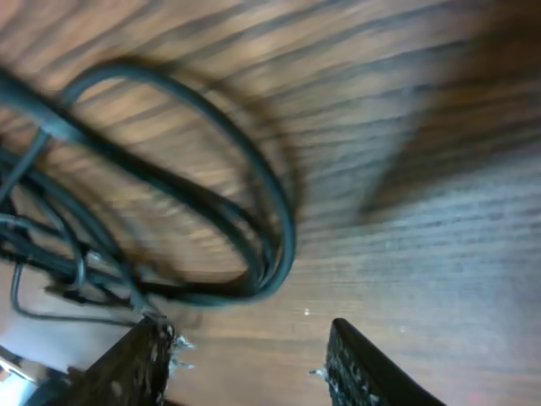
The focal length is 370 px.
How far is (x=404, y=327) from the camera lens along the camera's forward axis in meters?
0.130

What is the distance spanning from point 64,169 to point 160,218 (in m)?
0.043

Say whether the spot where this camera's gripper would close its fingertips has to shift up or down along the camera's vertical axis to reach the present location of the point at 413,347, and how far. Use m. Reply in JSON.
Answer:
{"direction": "down", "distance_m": 0.019}

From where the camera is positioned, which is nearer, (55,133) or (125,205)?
(55,133)

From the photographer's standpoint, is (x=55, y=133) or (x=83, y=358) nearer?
(x=55, y=133)

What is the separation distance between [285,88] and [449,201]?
0.045 m

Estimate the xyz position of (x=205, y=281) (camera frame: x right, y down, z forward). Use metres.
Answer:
(-0.029, 0.035, 0.163)

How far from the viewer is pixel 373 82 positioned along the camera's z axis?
2.82 inches

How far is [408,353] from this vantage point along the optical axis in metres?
0.141

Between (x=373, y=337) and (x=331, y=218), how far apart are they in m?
0.066

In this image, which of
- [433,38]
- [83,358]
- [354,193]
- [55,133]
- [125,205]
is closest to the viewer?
[433,38]

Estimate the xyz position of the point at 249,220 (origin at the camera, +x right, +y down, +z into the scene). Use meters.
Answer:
(-0.007, 0.006, 0.118)

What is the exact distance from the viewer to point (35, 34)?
0.309 ft

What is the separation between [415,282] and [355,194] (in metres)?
0.037

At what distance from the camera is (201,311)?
0.628 ft

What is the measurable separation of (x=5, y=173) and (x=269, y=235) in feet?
0.392

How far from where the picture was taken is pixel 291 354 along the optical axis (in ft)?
0.612

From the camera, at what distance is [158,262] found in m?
0.167

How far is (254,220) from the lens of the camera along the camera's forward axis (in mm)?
117

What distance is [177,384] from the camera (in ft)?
1.143

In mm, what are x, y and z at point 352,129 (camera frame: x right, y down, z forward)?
(18, -16, 80)

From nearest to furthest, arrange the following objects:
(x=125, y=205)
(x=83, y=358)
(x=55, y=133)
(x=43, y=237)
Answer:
(x=55, y=133) < (x=125, y=205) < (x=43, y=237) < (x=83, y=358)

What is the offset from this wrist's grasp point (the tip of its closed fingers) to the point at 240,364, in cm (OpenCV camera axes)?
(-1.4, 6.8, 13.6)

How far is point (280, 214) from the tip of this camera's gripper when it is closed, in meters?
0.034

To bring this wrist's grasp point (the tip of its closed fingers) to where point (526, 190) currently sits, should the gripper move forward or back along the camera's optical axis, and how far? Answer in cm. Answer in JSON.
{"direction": "back", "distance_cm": 1.9}

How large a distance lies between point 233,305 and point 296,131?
10.7 cm

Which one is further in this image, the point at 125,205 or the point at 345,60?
the point at 125,205
